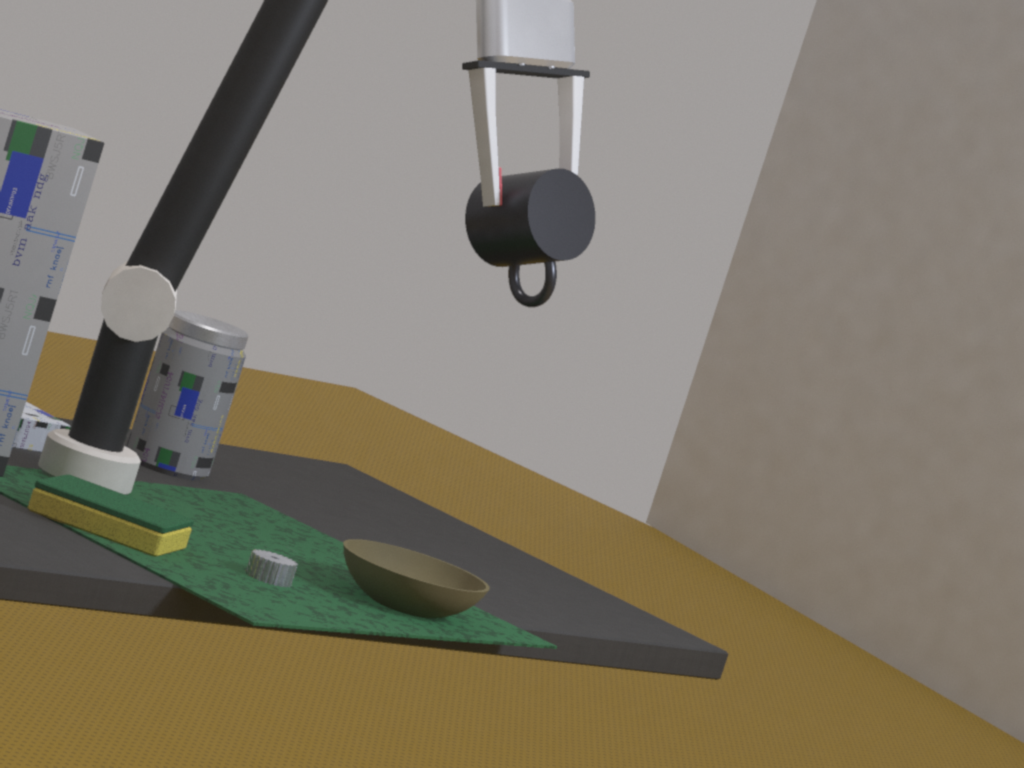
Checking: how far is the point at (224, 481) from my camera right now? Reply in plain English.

Maybe 3.18 m.

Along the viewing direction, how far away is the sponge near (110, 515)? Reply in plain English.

It's roughly 2.74 m from the lens.

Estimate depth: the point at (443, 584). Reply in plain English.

Estimated at 2.89 m.

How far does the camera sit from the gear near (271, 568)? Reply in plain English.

The depth is 2.77 m.

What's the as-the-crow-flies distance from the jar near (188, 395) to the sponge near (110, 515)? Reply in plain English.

Just about 0.38 m.

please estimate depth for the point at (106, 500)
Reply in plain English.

That's 2.76 m.

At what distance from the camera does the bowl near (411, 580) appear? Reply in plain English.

Around 2.79 m.

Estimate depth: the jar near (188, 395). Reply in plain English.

I'd estimate 3.11 m.

